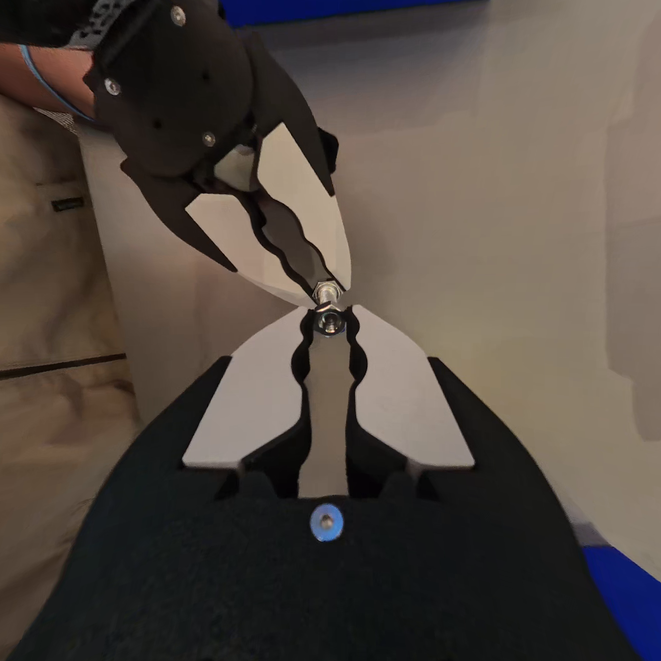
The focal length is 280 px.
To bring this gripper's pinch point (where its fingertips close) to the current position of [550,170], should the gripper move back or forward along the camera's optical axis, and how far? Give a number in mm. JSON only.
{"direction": "forward", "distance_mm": 102}

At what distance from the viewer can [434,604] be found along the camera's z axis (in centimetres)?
4.1

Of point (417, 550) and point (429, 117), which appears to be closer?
point (417, 550)

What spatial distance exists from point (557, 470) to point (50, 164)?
1.884 feet

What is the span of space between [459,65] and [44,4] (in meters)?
0.295

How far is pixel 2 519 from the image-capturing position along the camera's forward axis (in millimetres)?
205

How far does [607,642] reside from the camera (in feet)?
0.132

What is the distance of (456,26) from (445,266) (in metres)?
0.204

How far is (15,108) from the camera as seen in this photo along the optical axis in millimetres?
248

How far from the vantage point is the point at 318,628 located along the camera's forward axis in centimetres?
3.8

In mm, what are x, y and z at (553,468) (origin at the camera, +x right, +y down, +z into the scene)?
(218, 135, 270)

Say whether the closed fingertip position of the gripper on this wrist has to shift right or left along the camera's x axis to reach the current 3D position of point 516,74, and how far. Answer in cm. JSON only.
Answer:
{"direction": "right", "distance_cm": 16.1}

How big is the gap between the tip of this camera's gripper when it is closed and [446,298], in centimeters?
16.2

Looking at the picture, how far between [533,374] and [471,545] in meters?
0.275

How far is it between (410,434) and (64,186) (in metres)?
0.395

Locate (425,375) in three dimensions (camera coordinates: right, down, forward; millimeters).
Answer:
(30, 14, 87)

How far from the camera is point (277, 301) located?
0.271 meters

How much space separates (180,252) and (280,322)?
216 mm

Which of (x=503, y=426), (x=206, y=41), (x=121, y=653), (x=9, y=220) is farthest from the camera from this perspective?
(x=9, y=220)

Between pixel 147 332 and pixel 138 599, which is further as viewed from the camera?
pixel 147 332

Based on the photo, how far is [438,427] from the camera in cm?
7.1

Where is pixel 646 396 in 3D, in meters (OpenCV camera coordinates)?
(0.295, 0.061, 0.259)

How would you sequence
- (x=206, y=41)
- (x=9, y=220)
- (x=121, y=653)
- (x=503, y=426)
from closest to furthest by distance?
(x=121, y=653) → (x=503, y=426) → (x=206, y=41) → (x=9, y=220)

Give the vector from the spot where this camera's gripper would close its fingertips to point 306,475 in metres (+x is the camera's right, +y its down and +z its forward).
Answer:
(-0.024, 0.158, 0.142)

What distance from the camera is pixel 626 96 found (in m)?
0.236

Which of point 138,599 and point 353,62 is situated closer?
point 138,599

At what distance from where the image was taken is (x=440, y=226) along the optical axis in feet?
0.839
